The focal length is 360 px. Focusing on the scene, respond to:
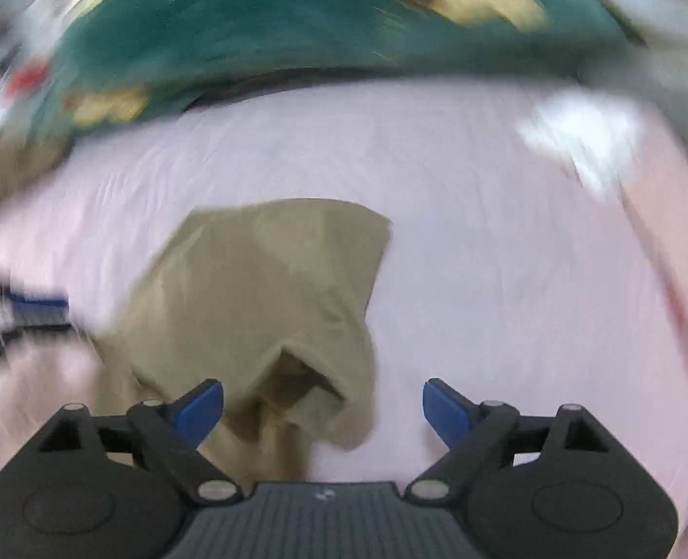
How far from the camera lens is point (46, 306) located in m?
0.225

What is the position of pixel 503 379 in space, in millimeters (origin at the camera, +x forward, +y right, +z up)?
(233, 115, -70)

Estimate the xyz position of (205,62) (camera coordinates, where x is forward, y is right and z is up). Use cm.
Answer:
(55.2, -25.2, 41.0)

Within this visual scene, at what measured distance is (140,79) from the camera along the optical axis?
1.811 feet

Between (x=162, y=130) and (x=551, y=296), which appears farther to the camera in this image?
(x=162, y=130)

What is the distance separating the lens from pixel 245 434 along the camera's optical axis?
214 millimetres

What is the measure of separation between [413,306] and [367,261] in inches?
2.17

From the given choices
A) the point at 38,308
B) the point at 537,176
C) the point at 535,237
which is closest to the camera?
the point at 38,308

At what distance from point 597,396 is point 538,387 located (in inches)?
2.02

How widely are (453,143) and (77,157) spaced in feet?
2.647

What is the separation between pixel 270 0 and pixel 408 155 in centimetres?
42.5

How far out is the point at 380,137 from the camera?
476 millimetres

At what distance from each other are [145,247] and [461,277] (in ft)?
1.121

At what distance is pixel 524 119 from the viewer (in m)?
0.495

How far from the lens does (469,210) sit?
0.359 m

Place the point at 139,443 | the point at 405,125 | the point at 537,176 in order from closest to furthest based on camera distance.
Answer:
the point at 139,443, the point at 537,176, the point at 405,125

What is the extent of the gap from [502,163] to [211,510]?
468 millimetres

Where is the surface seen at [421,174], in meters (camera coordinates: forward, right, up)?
(0.408, 0.092, 0.123)

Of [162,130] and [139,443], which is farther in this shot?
[162,130]

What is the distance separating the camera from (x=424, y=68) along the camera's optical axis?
1.989ft

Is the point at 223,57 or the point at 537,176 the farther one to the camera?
the point at 223,57

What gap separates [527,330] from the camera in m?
0.257

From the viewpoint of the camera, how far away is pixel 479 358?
0.812ft
